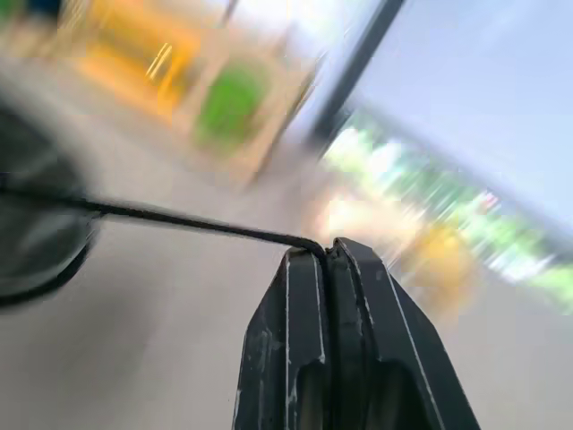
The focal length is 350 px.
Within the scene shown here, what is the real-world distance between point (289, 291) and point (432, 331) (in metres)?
0.027

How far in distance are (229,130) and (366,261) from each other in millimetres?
271

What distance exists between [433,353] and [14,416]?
0.165m

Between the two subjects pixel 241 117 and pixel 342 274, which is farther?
pixel 241 117

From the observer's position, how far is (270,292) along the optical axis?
0.072 metres

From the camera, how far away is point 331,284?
73mm

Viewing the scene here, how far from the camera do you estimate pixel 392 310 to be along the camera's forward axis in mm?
64

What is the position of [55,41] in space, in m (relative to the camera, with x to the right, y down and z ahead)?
(-0.204, -0.156, 0.314)

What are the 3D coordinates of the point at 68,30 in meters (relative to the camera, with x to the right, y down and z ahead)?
(-0.190, -0.163, 0.310)

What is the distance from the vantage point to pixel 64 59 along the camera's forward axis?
1.048ft

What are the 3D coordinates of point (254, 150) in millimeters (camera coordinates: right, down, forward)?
(-27, -64, 349)

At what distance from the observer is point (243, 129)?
1.055ft

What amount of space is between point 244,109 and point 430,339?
28.5 cm

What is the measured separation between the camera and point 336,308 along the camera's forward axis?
68mm

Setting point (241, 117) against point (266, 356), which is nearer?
point (266, 356)

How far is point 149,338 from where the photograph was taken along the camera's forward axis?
18.8cm

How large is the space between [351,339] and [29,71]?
39.3 centimetres

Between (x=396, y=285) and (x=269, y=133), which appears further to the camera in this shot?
(x=269, y=133)

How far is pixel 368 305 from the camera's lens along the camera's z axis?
6.4cm

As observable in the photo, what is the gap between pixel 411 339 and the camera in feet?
0.198
